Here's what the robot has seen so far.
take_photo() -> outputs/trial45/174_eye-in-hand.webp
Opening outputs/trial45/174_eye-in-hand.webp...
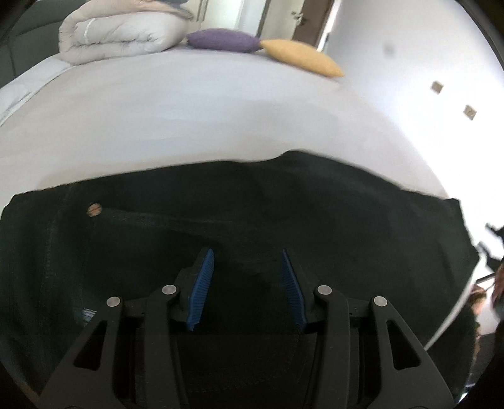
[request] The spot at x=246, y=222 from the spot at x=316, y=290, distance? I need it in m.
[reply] 0.10 meters
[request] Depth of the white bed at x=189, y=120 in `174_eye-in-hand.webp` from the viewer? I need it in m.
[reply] 0.30 meters
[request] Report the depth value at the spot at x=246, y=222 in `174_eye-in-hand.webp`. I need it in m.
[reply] 0.17 meters
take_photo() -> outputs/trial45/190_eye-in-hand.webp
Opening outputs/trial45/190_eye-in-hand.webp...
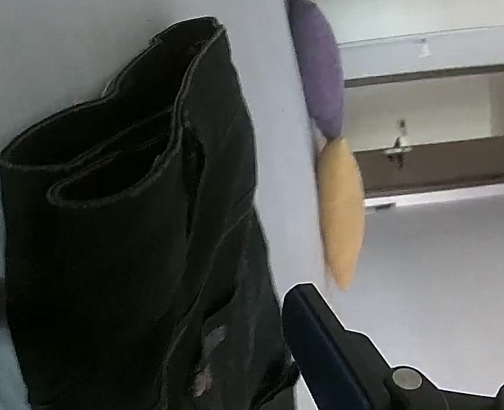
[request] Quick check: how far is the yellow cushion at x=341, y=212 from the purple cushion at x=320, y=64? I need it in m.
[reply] 0.46 meters
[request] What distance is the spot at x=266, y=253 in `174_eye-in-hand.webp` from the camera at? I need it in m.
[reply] 0.15 meters
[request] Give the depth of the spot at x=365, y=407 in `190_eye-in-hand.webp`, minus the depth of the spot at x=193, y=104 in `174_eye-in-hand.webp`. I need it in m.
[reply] -0.26 meters
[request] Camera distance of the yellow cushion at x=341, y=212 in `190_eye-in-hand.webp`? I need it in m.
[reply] 1.39 meters
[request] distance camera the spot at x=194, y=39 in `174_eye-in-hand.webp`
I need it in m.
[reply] 0.78 meters
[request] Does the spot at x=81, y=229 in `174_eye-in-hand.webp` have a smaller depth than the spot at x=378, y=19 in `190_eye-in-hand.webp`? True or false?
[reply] true
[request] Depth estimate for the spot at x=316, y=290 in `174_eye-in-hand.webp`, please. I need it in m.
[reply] 0.08 meters
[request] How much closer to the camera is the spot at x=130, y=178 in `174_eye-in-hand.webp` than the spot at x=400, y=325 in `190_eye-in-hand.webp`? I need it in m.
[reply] 2.23 meters
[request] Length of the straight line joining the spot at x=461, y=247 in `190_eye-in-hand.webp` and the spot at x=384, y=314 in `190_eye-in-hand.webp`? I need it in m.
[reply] 0.86 meters
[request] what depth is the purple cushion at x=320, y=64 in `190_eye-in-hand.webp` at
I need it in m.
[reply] 1.30 meters
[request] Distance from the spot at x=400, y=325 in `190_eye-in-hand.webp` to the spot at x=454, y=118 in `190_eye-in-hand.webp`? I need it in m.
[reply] 1.81 meters
